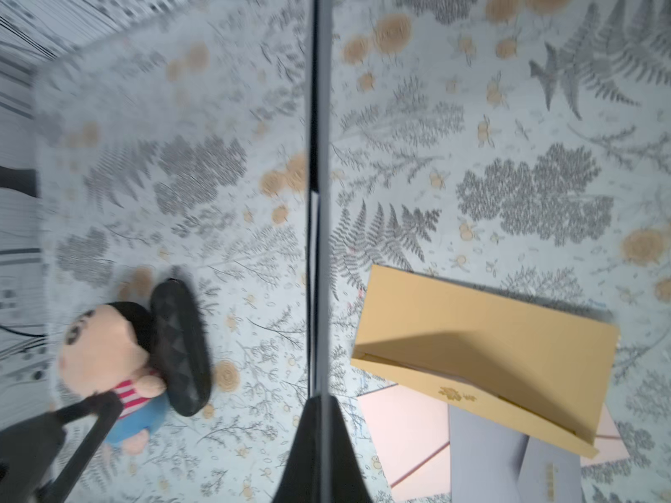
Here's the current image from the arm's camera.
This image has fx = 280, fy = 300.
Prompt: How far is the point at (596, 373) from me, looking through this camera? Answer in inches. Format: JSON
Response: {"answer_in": 10.3}

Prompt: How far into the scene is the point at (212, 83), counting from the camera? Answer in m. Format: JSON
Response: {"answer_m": 0.371}

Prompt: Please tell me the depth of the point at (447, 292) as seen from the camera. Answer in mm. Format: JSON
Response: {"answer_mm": 300}

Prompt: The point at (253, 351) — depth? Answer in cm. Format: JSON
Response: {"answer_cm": 35.6}

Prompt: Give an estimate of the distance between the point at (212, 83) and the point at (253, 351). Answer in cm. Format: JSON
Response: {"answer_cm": 33.7}

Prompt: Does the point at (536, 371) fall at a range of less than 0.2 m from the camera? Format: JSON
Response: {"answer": false}

